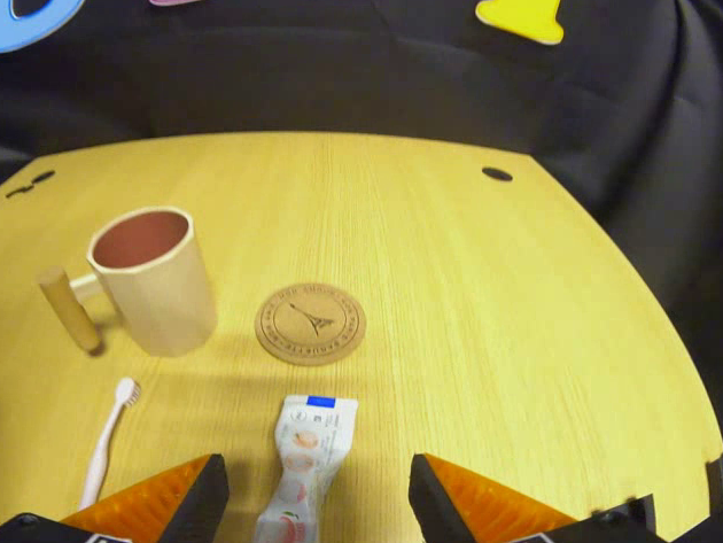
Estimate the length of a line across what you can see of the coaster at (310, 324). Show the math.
Physical size ~ 9.4 cm
Opposite edges: (255, 324), (365, 324)
Apparent size = 365 - 255 = 110 px
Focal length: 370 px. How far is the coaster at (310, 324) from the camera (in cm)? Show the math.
Distance = focal length * physical size / apparent size = 370 * 9.4 / 110 = 31.6 cm
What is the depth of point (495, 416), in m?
0.241
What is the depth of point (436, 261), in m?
0.377
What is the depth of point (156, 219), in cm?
25.4
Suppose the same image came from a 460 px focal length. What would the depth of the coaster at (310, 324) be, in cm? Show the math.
Distance = focal length * physical size / apparent size = 460 * 9.4 / 110 = 39.3 cm
